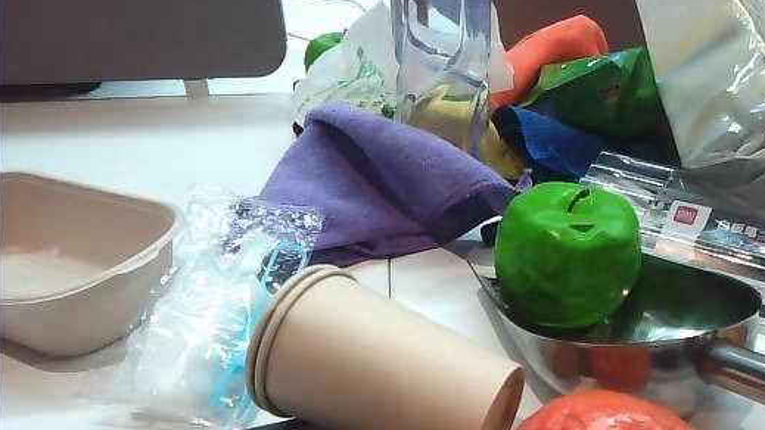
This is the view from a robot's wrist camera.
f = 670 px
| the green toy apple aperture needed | 7.6 cm |
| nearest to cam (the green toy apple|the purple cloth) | the green toy apple |
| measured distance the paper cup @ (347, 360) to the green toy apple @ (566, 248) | 12.8 cm |
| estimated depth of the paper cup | 26.4 cm |
